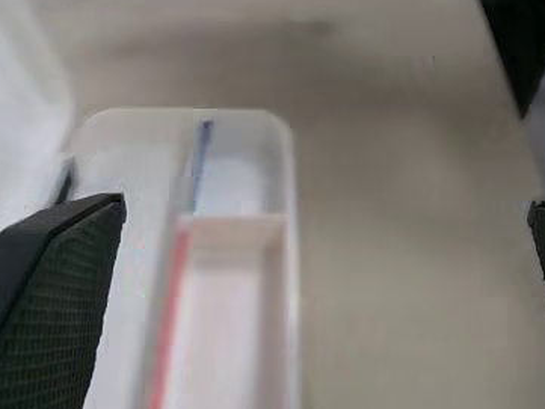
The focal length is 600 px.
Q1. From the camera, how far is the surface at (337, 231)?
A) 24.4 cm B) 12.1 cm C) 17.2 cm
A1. A)

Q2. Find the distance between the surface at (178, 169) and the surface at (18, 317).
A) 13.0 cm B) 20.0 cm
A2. B)

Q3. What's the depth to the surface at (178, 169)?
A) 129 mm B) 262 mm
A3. B)

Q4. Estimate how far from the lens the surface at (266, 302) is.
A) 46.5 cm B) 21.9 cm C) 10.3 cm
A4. B)

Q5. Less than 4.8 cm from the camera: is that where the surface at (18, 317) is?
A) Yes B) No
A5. B)

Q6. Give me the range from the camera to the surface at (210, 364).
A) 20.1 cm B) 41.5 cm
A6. A)

